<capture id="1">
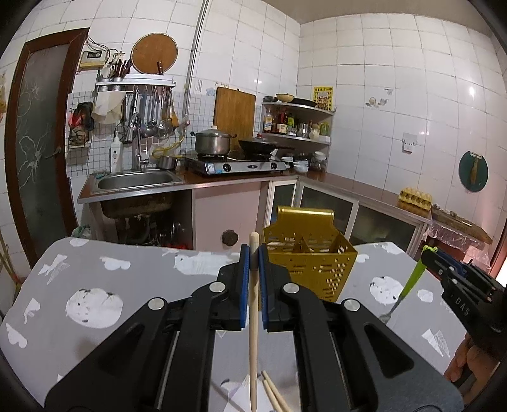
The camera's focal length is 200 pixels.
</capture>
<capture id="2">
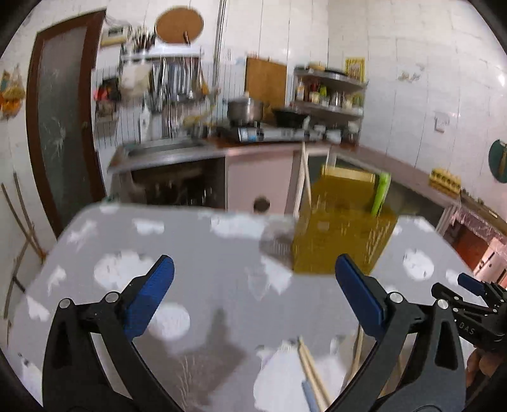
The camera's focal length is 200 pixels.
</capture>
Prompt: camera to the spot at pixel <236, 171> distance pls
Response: About 113.6 cm from the camera.

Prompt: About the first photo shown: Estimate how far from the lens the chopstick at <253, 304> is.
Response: The chopstick at <253, 304> sits about 10.9 cm away.

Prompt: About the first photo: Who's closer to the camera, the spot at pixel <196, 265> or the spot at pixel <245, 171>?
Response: The spot at pixel <196, 265> is in front.

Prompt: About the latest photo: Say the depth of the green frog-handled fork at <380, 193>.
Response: 29.4 cm.

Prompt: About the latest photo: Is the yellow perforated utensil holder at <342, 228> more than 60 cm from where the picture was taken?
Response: no

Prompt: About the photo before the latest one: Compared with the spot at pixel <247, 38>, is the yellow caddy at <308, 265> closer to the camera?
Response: yes

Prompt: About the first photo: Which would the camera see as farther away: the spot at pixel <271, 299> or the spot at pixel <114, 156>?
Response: the spot at pixel <114, 156>

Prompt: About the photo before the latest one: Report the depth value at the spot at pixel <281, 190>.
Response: 150.7 cm from the camera.

